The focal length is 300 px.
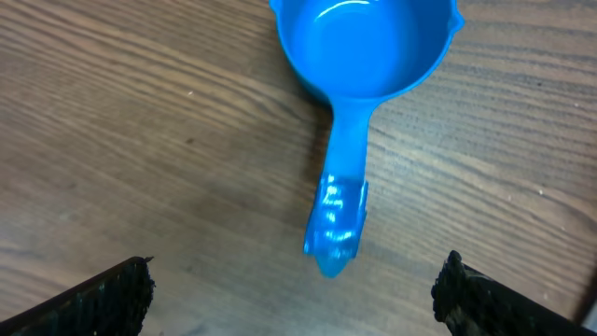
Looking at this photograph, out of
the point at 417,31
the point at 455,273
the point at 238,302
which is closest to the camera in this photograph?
the point at 455,273

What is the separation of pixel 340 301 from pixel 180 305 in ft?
0.346

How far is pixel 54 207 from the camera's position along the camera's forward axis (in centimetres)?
20.6

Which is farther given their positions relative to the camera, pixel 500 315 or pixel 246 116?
pixel 246 116

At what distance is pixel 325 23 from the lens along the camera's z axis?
19.3cm

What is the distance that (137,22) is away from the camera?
7.98 inches

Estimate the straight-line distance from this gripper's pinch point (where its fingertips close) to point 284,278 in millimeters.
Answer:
108

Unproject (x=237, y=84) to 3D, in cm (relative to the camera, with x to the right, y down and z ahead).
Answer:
(-4.1, -5.5, 19.9)

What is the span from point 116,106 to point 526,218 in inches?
10.89

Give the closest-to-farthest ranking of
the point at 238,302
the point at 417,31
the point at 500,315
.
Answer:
the point at 500,315
the point at 417,31
the point at 238,302

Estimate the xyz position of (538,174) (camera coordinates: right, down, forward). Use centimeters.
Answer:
(15.0, 0.3, 18.8)

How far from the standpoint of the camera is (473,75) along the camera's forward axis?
19.0cm

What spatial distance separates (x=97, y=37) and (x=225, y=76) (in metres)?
0.093

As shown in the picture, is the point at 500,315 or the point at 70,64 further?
the point at 70,64

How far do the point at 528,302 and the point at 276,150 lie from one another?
0.152 metres

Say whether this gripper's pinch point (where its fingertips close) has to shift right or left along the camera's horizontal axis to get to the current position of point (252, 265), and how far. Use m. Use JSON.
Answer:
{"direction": "left", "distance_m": 0.030}

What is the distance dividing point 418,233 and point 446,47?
111mm

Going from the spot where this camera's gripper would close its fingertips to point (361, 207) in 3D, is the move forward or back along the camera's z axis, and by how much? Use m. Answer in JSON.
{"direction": "forward", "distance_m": 0.051}

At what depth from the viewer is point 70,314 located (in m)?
0.065

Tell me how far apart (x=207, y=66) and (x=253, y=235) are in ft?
0.378

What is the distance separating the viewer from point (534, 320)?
0.061 meters

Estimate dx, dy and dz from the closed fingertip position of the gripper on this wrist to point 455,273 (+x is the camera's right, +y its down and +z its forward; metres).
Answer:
(0.048, -0.002, -0.004)

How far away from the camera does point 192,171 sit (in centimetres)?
20.0

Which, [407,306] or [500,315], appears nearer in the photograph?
[500,315]

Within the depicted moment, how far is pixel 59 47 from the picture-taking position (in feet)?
0.675

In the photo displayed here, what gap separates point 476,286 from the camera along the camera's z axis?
0.261 ft

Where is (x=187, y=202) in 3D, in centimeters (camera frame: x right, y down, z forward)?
(-7.5, 2.2, 20.0)
